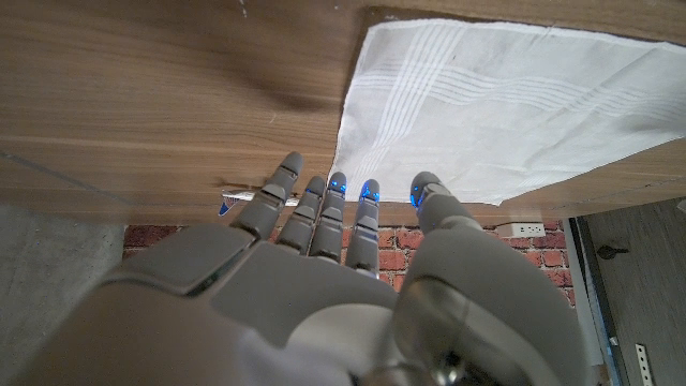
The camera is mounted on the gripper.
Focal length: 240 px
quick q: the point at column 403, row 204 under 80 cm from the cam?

yes

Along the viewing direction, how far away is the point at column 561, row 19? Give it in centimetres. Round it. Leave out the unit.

14

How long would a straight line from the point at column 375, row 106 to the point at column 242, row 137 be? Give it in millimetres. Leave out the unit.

147

